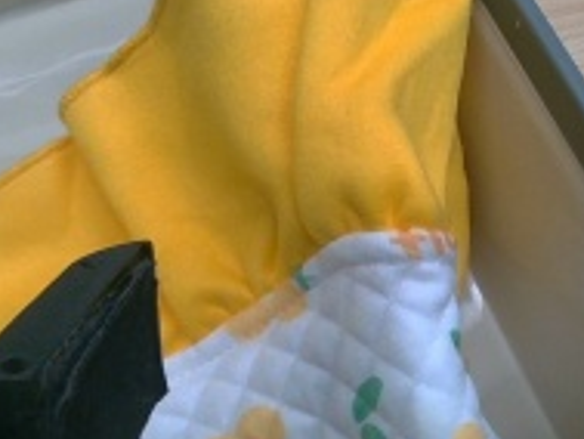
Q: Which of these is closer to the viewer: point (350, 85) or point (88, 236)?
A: point (350, 85)
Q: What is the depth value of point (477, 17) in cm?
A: 16.9
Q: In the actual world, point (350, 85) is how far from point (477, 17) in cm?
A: 5.5
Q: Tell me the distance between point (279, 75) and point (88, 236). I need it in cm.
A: 8.0
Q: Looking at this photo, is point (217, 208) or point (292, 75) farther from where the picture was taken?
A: point (217, 208)
